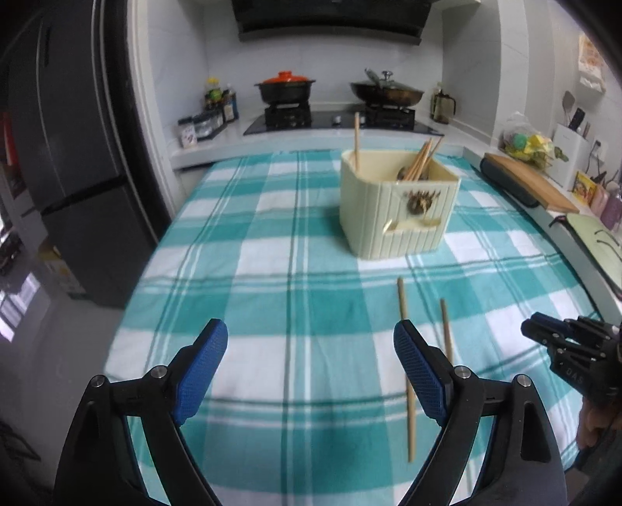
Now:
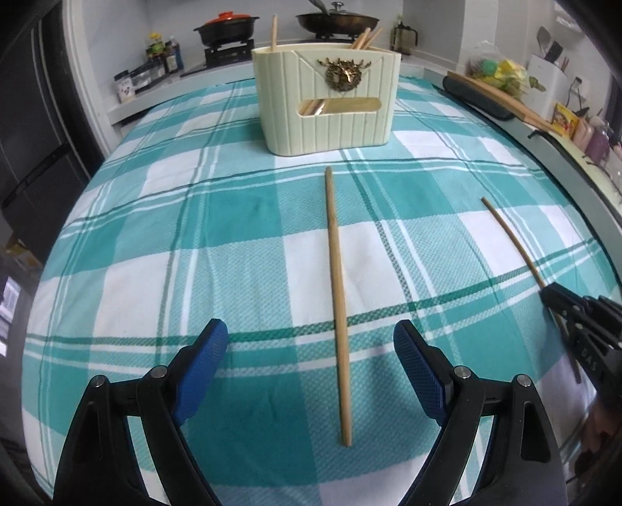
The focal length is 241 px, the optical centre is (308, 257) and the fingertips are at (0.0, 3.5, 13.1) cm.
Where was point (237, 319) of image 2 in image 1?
[347, 391]
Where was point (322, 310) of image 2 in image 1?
[399, 383]
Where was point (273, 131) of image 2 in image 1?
[360, 241]
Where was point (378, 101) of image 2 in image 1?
[439, 219]
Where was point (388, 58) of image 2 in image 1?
[452, 187]
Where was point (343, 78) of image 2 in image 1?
[419, 205]
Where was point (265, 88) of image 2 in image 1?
[359, 209]
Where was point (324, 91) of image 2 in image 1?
[403, 214]
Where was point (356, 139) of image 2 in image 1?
[418, 248]
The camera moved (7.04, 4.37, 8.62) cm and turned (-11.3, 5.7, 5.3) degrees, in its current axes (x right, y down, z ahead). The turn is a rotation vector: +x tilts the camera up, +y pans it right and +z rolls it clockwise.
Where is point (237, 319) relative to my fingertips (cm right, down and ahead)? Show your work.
Match in image 1: (347, 391)
Lens distortion: too large to triangulate
Depth ≈ 14.5 cm
Right of the camera ≈ -4.6 cm
Down from the camera ≈ 3.9 cm
Offset = (right, down, depth) − fingertips = (-4.6, 3.9, 14.5) − (0.0, 3.5, 13.1) = (-4.6, 0.4, 1.4) cm
Would closing now pinch that exact spot? maybe
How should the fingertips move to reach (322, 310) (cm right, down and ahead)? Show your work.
Match in image 1: (399, 383)
Lens distortion: too large to triangulate
Depth ≈ 14.8 cm
Right of the camera = (x − centre x) × depth ÷ focal length = (322 − 308) × 14.8 ÷ 241 = 0.9 cm
Down from the camera = (y − centre y) × depth ÷ focal length = (310 − 257) × 14.8 ÷ 241 = 3.3 cm
Offset = (right, down, depth) − fingertips = (0.9, 3.3, 14.8) − (0.0, 3.5, 13.1) = (0.9, -0.2, 1.7) cm
Would closing now pinch that exact spot? no
